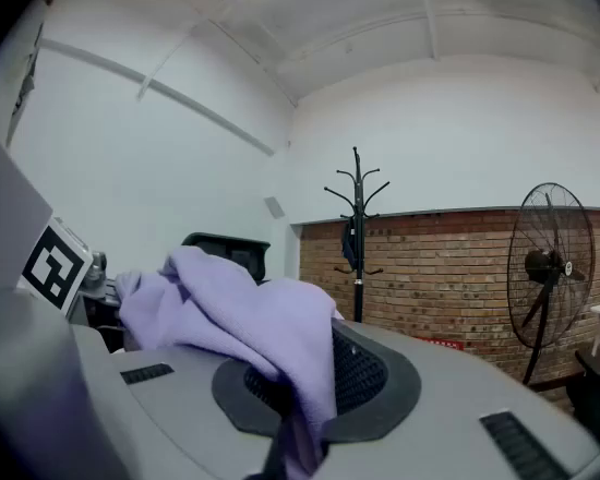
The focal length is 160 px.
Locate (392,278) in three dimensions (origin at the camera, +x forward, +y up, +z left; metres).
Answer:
(1.079, -0.288, -0.671)

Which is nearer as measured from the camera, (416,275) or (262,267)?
(262,267)

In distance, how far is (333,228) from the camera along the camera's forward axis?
1441mm

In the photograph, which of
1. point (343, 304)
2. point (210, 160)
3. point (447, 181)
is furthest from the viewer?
point (343, 304)

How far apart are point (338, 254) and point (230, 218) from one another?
3.054 feet

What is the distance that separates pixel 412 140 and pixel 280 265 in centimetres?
149.0

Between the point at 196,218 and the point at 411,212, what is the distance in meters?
1.457

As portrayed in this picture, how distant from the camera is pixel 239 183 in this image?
131.1 centimetres

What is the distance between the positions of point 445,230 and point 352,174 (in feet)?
2.670

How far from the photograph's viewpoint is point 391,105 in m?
1.044

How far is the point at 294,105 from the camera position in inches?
68.79

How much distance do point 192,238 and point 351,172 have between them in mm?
1192

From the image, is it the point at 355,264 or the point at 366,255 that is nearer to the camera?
the point at 355,264

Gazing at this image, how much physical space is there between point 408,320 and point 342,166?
1312 mm

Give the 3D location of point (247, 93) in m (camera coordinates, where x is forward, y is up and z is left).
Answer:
(1.249, 1.396, 0.541)

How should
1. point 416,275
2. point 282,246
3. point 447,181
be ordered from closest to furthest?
point 447,181
point 416,275
point 282,246

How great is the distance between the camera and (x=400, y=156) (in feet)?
3.244

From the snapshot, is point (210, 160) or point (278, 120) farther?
point (278, 120)

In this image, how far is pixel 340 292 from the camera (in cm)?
131.4

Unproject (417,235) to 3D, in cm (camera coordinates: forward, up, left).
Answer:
(100.6, 3.5, -83.4)

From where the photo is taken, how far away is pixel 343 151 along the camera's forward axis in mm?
1293

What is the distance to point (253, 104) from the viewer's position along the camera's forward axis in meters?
1.320

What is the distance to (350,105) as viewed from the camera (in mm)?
1294
